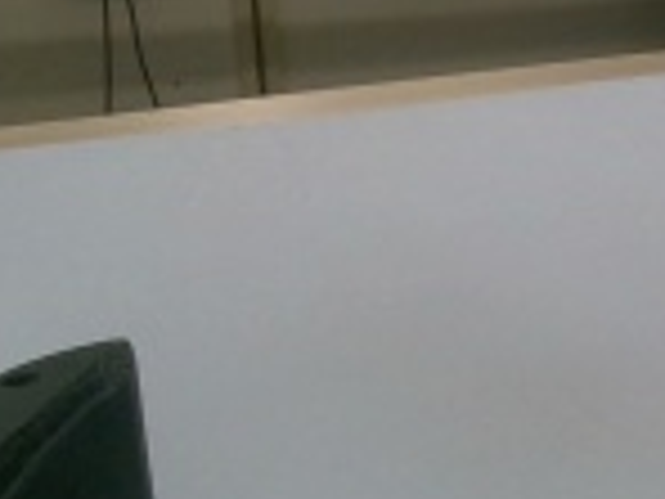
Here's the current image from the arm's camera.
Query: What's the camera's distance to pixel (150,348)? Measure in centimetres. Answer in a sentence.
Result: The camera is 28.5 centimetres from pixel (150,348).
Query: Calculate the distance from pixel (316,474) to pixel (523,15). Measure in centimetres. Tell me briefly.
Result: Somewhere around 157.8 centimetres.
Query: does the camera sit more than 100 centimetres from pixel (523,15)
Reply YES or NO.
Result: YES
Query: Compute the norm of the vector from pixel (38,379) to pixel (150,348). Measure in centimetres. Tell me briefly.
Result: Roughly 19.9 centimetres.
